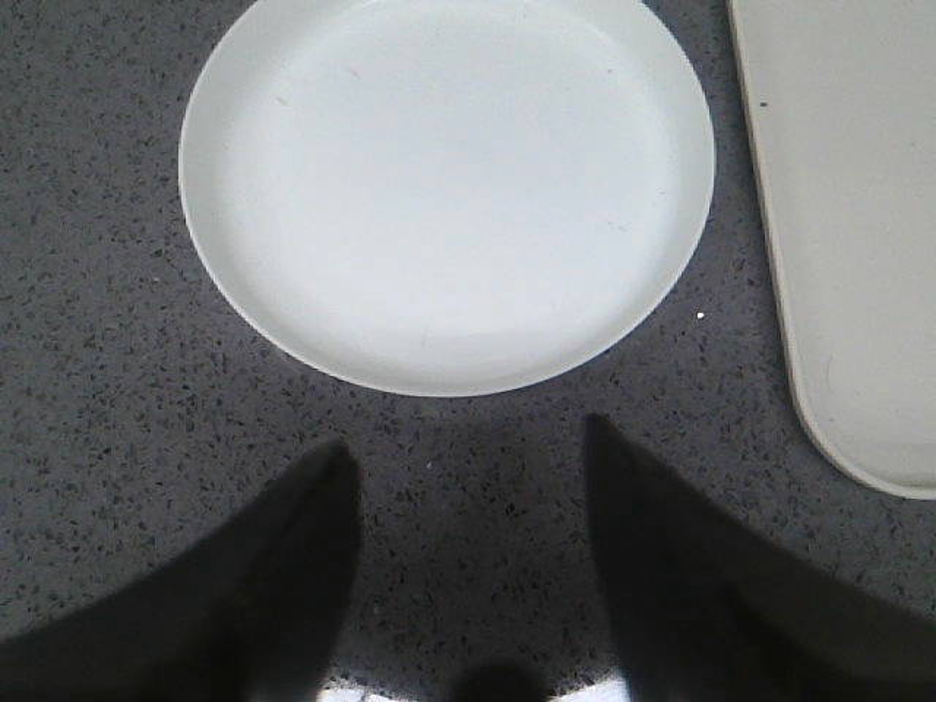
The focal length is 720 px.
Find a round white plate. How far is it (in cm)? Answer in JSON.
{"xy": [443, 196], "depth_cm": 26.4}
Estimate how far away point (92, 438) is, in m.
0.238
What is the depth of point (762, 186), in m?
0.254
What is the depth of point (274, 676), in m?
0.082
